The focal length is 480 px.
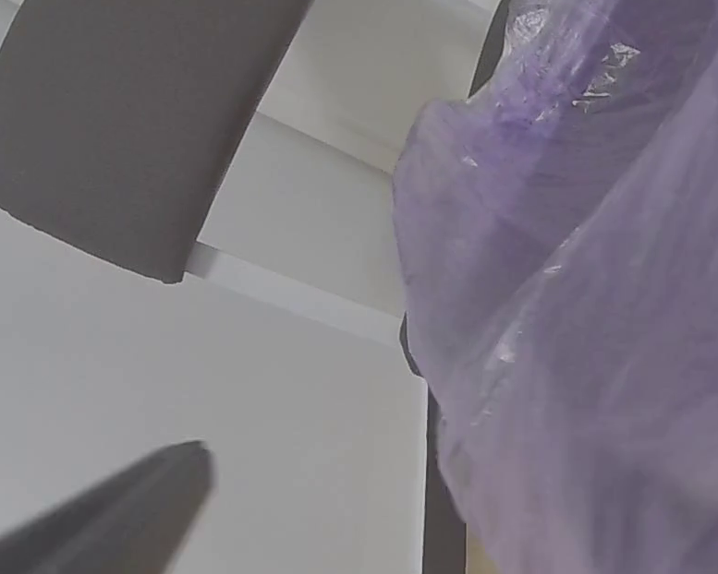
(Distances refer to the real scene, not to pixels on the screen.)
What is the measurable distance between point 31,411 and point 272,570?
401mm

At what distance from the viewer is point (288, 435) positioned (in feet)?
2.473

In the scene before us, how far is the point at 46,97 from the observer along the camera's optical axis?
11.26 inches

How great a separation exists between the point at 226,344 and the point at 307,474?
24.1cm

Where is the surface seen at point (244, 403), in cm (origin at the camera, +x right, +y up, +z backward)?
(-17.8, -18.4, -73.9)

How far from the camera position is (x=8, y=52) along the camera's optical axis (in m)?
0.280

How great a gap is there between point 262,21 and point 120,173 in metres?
0.157

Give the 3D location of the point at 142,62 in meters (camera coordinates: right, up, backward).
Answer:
(-0.158, 0.157, -0.303)

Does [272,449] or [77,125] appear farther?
[272,449]

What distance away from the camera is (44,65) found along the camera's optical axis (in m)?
0.285

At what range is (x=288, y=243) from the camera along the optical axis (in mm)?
902

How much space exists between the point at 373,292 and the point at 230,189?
13.42 inches

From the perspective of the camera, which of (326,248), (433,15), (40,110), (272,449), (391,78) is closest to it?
(40,110)

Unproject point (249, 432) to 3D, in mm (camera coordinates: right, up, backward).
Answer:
(-168, -225, -725)

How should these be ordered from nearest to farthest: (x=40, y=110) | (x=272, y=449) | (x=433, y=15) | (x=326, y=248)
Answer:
(x=40, y=110) → (x=433, y=15) → (x=272, y=449) → (x=326, y=248)

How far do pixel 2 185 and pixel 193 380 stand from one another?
47.8 cm

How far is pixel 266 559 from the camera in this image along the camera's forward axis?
0.658 metres

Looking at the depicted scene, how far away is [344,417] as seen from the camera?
81.2 cm

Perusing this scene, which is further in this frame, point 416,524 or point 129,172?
point 416,524

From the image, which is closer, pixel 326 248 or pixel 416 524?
pixel 416 524

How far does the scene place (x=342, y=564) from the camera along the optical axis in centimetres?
70.3

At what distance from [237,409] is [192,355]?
10.7 centimetres

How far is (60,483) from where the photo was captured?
0.566m
